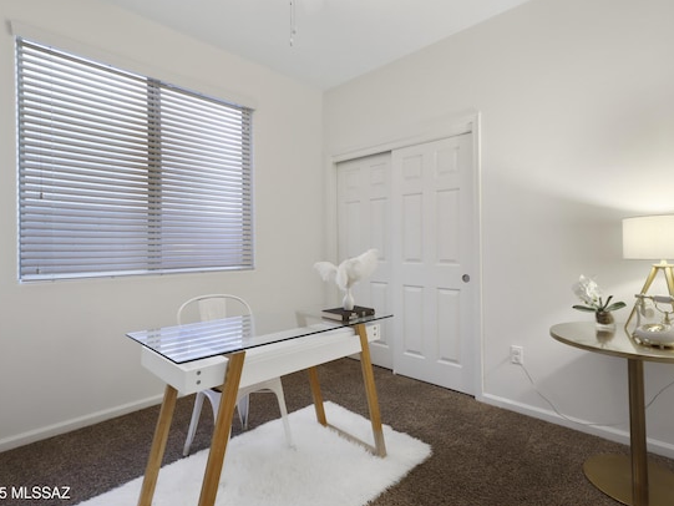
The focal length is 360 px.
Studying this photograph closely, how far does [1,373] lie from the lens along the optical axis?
2117 millimetres

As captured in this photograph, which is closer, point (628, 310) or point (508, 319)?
point (628, 310)

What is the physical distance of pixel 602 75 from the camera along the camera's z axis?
1971 mm

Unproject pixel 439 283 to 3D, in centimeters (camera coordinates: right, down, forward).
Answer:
(83, 24, 282)

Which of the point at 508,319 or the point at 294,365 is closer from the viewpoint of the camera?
the point at 294,365

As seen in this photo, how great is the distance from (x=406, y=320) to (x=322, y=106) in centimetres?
233

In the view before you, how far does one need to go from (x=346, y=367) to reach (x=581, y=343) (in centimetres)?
215

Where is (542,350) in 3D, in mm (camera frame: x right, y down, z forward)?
(1330, 630, 2225)

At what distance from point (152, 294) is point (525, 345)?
102 inches

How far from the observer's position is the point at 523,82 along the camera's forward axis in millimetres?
2286

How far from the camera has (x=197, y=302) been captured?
2859 millimetres

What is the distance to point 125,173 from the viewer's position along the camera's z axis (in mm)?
2537

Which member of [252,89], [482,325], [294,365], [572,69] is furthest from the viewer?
[252,89]

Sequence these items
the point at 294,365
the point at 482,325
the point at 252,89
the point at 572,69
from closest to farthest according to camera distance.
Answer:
the point at 294,365 < the point at 572,69 < the point at 482,325 < the point at 252,89

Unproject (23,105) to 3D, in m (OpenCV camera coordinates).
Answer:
(-1.80, -0.85, 2.18)

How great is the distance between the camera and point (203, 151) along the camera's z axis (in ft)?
9.67

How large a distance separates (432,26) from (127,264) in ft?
9.02

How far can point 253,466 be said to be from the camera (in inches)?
71.4

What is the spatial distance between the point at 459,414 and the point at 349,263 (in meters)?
1.35

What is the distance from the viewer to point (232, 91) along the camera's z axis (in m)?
3.04

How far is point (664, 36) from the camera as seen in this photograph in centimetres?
177

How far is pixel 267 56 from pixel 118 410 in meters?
2.90
